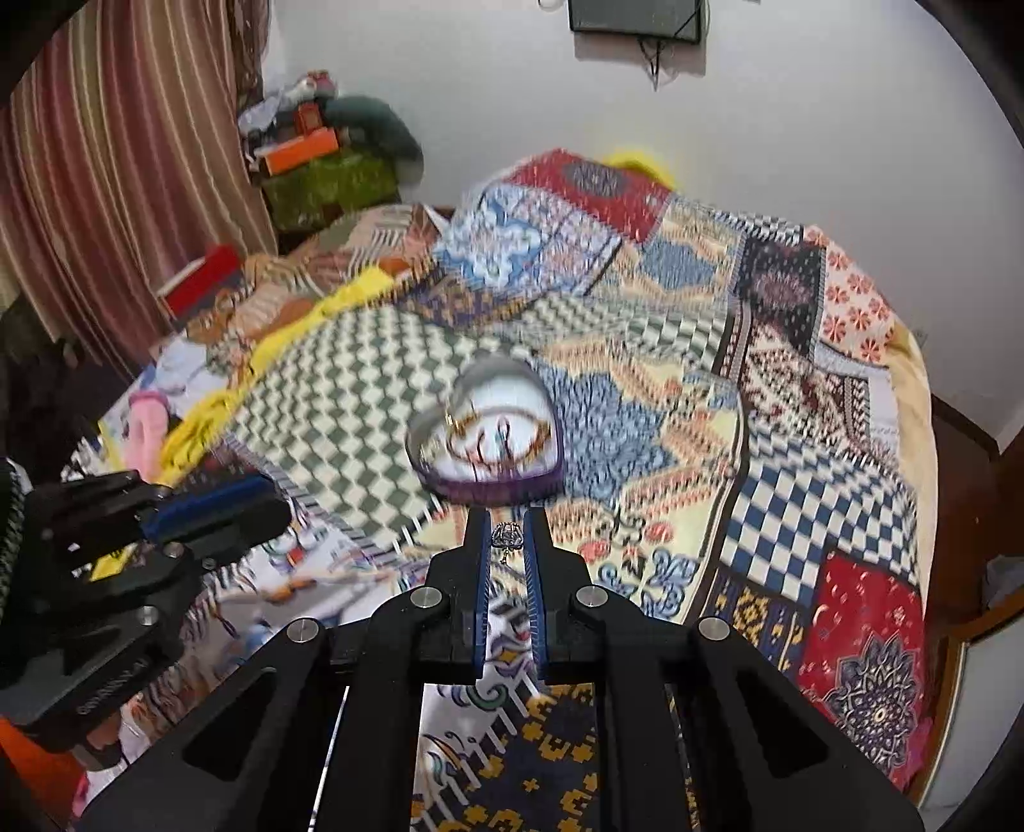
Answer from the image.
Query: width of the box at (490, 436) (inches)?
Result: 3.8 in, roughly.
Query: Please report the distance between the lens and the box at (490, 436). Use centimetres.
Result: It's about 24.7 cm away.
